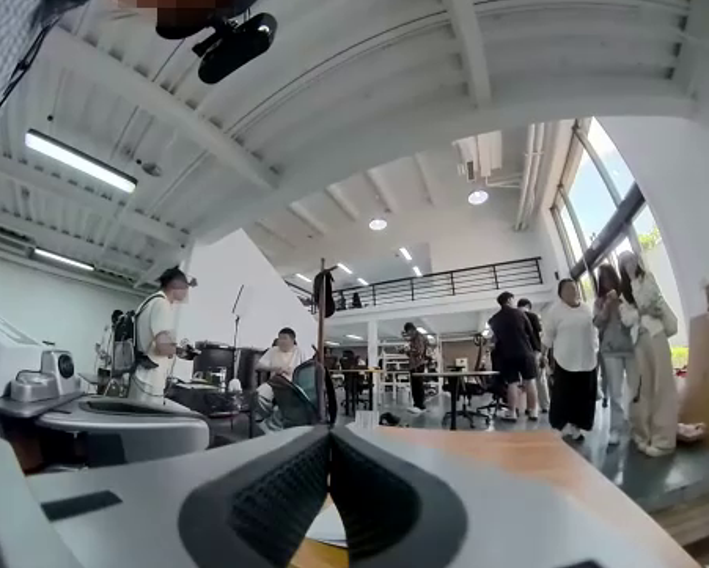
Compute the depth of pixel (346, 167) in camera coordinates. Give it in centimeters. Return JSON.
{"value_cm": 187.8}
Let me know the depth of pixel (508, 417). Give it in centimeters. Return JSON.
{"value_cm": 263.0}
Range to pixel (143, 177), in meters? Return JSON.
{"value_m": 1.900}
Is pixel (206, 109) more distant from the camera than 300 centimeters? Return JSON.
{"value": false}
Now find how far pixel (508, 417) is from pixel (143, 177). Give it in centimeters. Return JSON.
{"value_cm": 526.4}
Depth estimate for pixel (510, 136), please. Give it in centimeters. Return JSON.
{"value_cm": 377.4}
